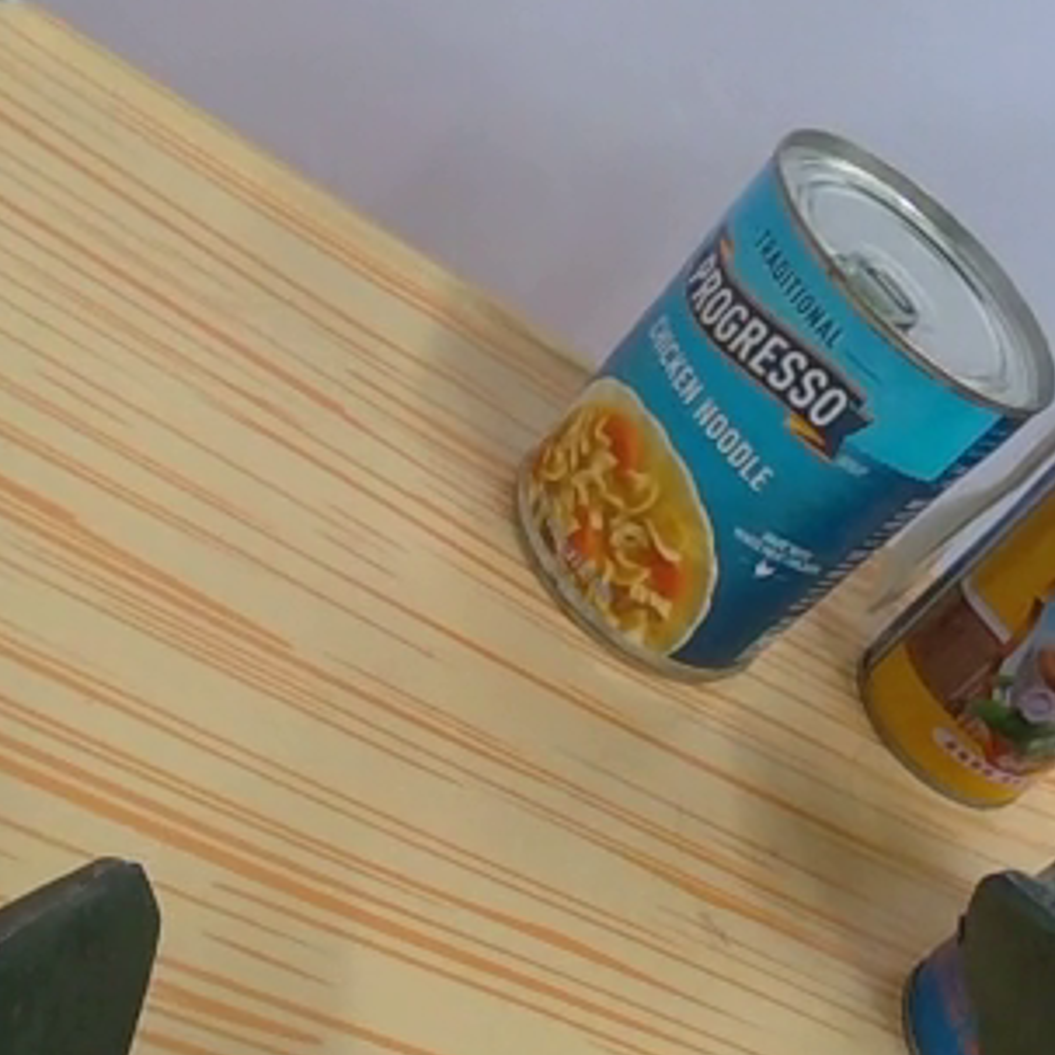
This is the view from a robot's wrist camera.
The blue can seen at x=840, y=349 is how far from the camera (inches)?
Roughly 11.1 inches from the viewpoint.
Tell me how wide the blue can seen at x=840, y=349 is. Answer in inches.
3.0 inches or so.
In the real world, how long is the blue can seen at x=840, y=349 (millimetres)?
133 millimetres, roughly.
